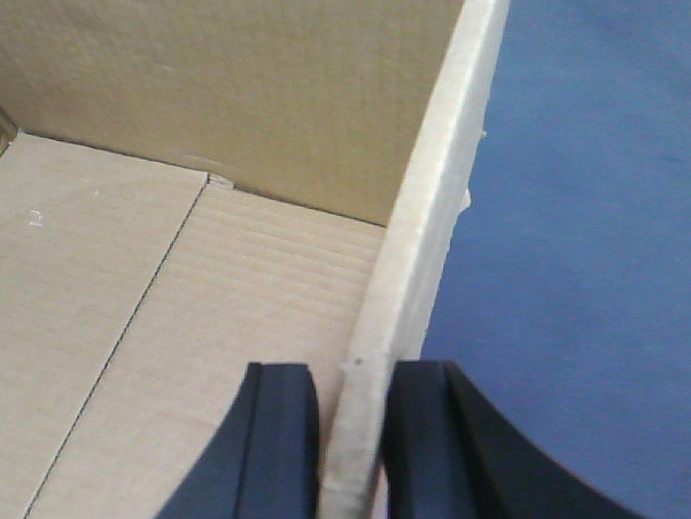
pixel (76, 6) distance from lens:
10 inches
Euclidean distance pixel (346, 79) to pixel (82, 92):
6 inches
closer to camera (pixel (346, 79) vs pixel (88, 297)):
pixel (346, 79)
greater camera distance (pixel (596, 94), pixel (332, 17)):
pixel (596, 94)
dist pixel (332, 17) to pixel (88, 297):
8 inches
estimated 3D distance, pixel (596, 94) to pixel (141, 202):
21 inches
